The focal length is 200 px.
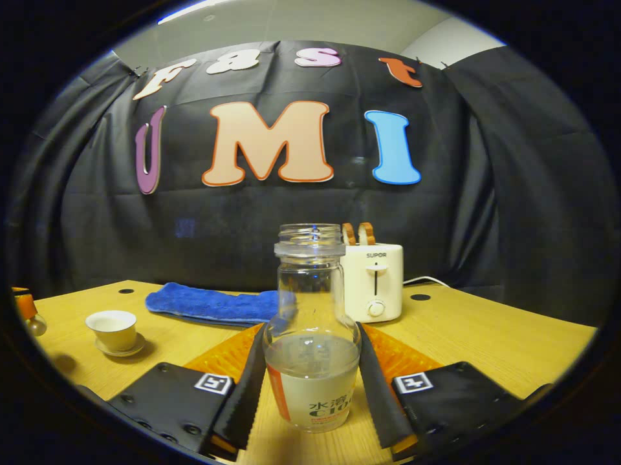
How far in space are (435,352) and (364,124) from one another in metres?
0.681

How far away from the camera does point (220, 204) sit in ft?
1.641

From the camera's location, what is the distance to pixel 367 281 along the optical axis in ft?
1.092

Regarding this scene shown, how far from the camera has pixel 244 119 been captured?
0.465 m

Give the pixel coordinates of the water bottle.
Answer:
[312, 336]

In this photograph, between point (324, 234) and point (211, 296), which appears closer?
point (324, 234)

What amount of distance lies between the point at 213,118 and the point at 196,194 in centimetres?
30.3

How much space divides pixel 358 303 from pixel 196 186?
543 mm

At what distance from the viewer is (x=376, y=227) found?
0.545m

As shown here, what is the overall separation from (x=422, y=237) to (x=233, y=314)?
595 millimetres

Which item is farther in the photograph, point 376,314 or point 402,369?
point 376,314

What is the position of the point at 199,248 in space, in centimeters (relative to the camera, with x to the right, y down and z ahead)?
(-33.0, 4.6, 51.1)

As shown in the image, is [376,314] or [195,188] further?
[195,188]

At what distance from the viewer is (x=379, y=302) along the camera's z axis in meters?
0.325

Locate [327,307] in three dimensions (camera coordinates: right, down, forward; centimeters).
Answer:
(0.9, 4.6, 9.8)

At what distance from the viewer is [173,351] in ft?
0.610

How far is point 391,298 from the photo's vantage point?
330mm

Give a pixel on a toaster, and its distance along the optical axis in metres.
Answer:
(375,281), 0.332 metres

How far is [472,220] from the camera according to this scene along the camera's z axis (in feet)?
1.849
